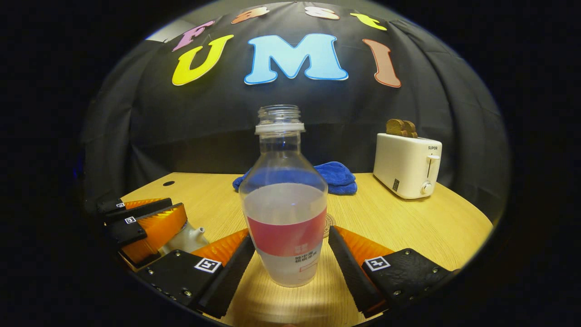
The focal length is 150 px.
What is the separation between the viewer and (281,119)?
0.252ft

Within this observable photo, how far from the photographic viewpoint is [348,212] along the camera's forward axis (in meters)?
0.252

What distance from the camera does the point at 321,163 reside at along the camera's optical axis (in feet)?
1.554

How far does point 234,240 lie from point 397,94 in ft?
2.152

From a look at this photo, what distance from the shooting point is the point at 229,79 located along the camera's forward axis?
375mm

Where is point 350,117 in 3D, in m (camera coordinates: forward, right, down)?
(0.416, 0.190, -0.181)

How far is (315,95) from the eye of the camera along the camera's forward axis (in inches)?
15.59

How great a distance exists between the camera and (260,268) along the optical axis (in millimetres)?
134

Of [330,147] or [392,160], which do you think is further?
[330,147]

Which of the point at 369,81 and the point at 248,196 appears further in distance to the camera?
the point at 369,81

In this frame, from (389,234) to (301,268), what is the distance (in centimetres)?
17.4

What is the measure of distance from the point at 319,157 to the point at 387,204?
27.4 centimetres

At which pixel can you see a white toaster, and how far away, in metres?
(407, 165), 0.238 metres

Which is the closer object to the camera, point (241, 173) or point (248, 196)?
point (248, 196)

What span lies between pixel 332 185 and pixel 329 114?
0.250 m

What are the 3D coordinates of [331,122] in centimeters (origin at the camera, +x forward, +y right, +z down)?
(42.5, 12.5, -15.8)

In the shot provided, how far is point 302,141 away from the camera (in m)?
0.451

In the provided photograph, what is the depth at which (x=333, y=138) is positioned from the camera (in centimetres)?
44.2

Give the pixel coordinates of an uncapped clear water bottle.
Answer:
(285, 213)
